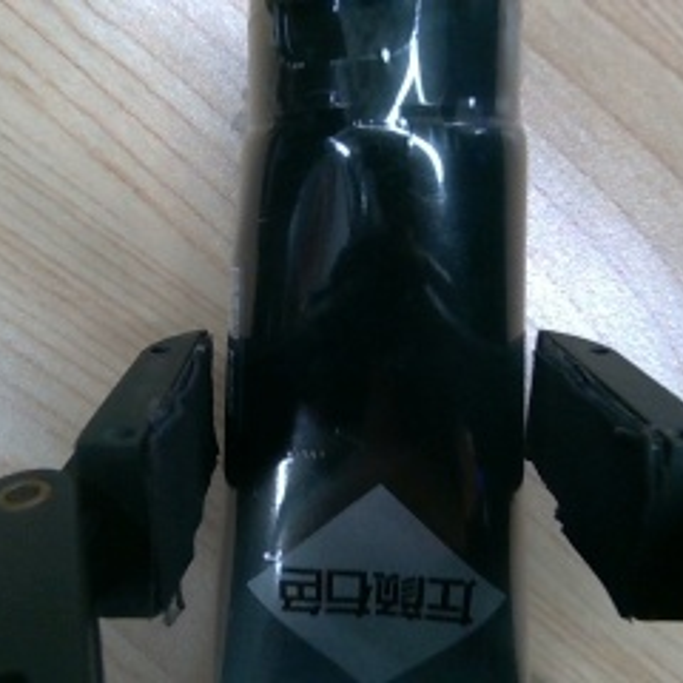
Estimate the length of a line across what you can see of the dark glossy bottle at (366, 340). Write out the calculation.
Real size ≈ 3.5 cm
Opposite edges: (230, 339), (506, 343)
Size in the image = √((506 - 230)² + (343 - 339)²) = 276 px
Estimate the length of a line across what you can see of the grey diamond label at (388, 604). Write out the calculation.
Real size ≈ 2.2 cm
Opposite edges: (311, 536), (439, 650)
Size in the image = √((439 - 311)² + (650 - 536)²) = 171 px
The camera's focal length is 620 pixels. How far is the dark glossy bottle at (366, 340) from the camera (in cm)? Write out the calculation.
Depth = focal length × real size / size in the image = 620 × 3.5 / 276 = 7.9 cm
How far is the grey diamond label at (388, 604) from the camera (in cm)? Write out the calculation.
Depth = focal length × real size / size in the image = 620 × 2.2 / 171 = 8.0 cm
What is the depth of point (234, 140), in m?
0.110
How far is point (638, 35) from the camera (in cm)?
10.9
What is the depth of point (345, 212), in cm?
7.5
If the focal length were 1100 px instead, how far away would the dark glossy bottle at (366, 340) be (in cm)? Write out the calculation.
Depth = focal length × real size / size in the image = 1100 × 3.5 / 276 = 13.9 cm
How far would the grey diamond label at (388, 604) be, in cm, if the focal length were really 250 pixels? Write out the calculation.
Depth = focal length × real size / size in the image = 250 × 2.2 / 171 = 3.2 cm
